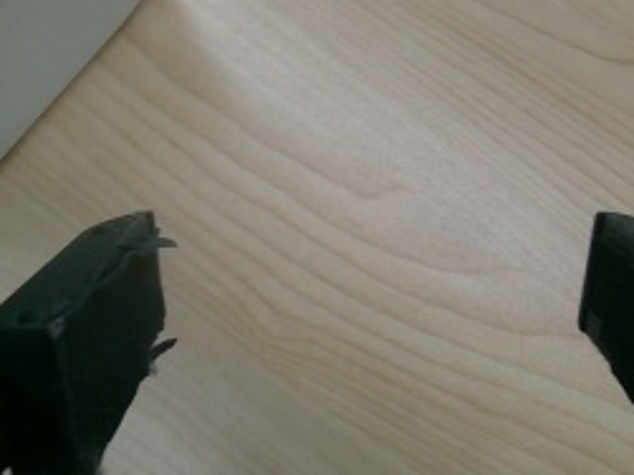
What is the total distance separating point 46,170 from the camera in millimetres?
199

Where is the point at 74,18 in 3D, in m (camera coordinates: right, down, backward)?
(-0.075, -0.068, -0.168)

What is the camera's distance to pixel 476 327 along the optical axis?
0.206 m

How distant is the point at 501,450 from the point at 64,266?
0.182 metres

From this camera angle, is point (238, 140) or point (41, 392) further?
point (238, 140)

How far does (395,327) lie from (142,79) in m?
0.130

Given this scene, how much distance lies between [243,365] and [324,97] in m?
0.103

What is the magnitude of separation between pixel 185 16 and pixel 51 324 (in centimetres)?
16.6

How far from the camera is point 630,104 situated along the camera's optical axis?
0.209 m

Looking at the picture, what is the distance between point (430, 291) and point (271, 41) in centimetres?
11.1

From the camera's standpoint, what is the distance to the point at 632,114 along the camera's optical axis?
20.9 centimetres

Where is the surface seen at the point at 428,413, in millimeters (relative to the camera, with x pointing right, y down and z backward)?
(41, 65, -205)

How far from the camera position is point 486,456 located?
0.206m

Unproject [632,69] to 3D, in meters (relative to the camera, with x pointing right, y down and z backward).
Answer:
(0.124, -0.066, -0.209)

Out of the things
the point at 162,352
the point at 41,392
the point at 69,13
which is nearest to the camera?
the point at 41,392

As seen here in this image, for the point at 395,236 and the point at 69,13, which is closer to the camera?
the point at 69,13

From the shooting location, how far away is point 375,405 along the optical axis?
20.4 cm

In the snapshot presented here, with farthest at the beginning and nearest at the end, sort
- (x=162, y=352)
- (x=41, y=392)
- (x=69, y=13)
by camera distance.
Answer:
(x=162, y=352) → (x=69, y=13) → (x=41, y=392)

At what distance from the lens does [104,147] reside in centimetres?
20.0

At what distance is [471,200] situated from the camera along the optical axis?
0.206 metres

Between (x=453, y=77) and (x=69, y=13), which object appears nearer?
(x=69, y=13)

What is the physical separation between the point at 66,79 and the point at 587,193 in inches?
7.72

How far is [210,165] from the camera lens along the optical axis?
0.661 ft
